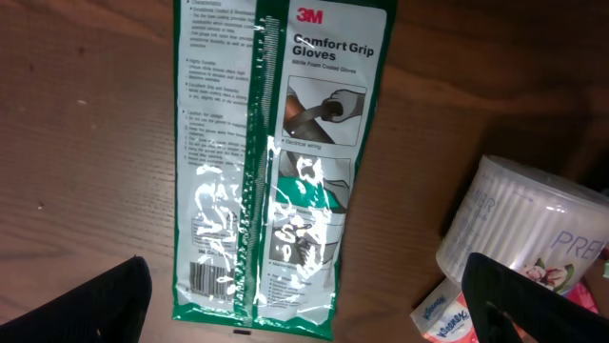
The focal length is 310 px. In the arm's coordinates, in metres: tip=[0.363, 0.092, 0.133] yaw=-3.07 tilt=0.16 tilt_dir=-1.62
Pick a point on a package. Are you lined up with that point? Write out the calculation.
Package: pixel (271, 162)
Going straight down, the gripper lands at: (299, 175)
Offset right in the picture ≈ -0.018 m
Offset up in the picture ≈ 0.008 m
Picture right, in the arm's axes = (cos(yaw), sin(yaw)) = (cos(-3.07), sin(-3.07)) = (-0.997, -0.072)
Picture up, in the arm's axes = (-sin(yaw), cos(yaw)) = (0.072, -0.997)
Move = offset right × picture right + offset up × picture up = -0.018 × (-0.997, -0.072) + 0.008 × (0.072, -0.997) = (0.019, -0.007) m
Target = tip + move = (0.363, 0.092) + (0.019, -0.007) = (0.382, 0.085) m
Length of the move = √(0.019² + (-0.007)²) = 0.02025 m
Lined up (within 0.02 m)? 0.02025 ≥ 0.02, so no
